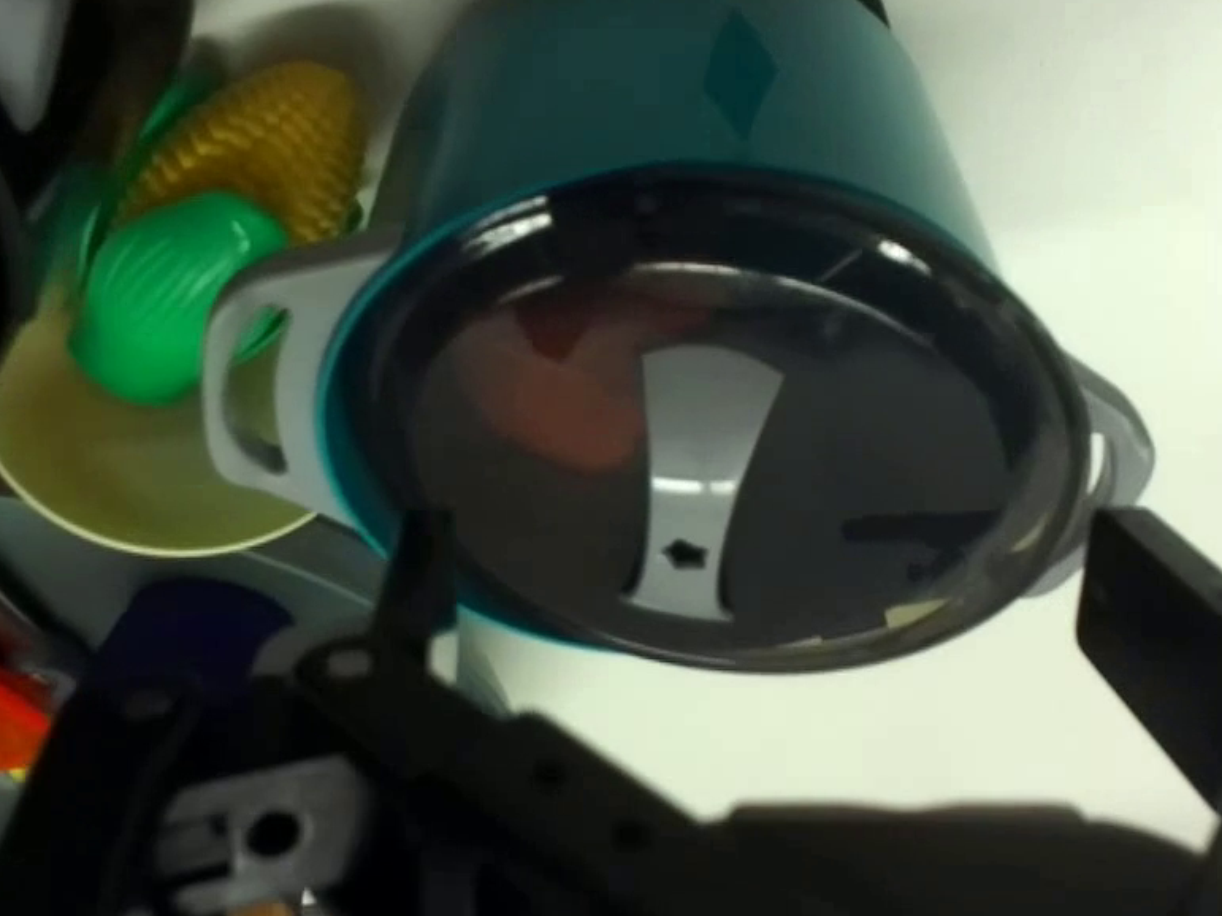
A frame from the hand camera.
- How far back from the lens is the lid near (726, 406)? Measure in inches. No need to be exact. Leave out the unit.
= 6
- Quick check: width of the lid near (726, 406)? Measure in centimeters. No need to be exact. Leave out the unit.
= 11
